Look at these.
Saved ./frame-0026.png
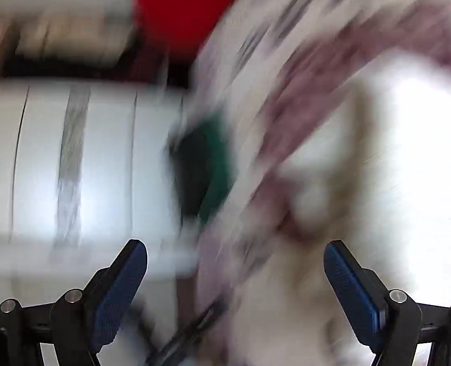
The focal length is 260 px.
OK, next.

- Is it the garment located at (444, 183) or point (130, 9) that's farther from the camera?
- point (130, 9)
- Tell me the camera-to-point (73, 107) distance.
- 1.105 m
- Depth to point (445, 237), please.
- 0.170 m
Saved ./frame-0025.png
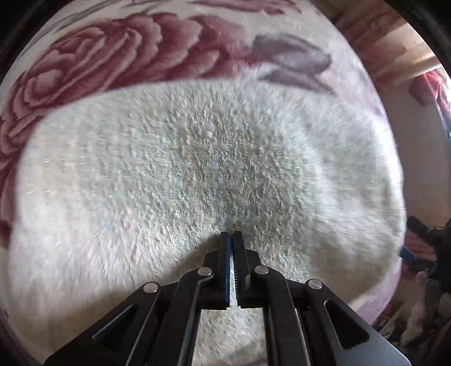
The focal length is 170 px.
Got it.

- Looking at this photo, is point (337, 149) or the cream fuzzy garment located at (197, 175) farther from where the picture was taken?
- point (337, 149)
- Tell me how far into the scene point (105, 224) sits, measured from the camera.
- 0.102 m
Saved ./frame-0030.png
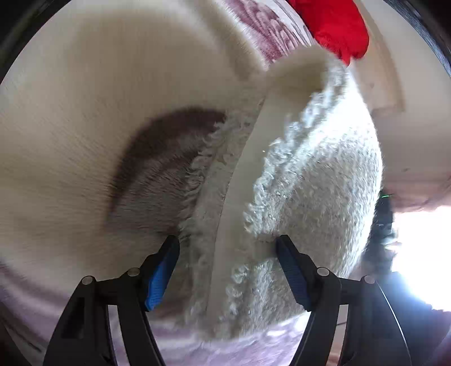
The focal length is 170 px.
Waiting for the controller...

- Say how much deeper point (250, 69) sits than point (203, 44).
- 0.043 m
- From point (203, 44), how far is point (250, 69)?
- 0.069 m
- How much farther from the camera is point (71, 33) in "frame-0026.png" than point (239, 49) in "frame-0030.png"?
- 0.958 m
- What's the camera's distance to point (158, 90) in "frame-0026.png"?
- 1.500 m
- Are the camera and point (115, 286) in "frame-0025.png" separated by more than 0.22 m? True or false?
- false
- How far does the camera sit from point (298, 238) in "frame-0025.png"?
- 0.121 m
